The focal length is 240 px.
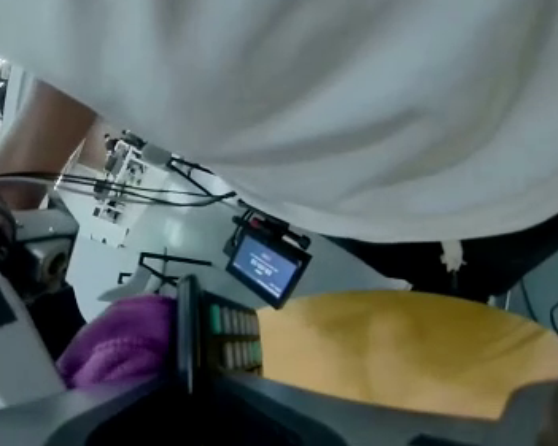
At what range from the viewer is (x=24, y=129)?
0.468 feet

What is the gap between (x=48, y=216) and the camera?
4.24 inches

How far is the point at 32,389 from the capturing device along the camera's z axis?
4.1cm

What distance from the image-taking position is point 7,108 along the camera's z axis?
1.90 meters

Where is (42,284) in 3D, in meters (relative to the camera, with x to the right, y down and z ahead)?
(-0.131, 0.034, 0.088)

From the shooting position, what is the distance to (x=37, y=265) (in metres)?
0.09

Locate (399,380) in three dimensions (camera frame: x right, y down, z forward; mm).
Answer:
(173, 196, 287)

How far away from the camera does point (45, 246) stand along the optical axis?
0.09m

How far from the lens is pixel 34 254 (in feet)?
0.28

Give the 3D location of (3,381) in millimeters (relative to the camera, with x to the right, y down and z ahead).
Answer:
(-88, 55, 34)

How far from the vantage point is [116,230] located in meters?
3.49

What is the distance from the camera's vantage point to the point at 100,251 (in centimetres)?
211.2

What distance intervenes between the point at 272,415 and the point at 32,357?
0.09 metres
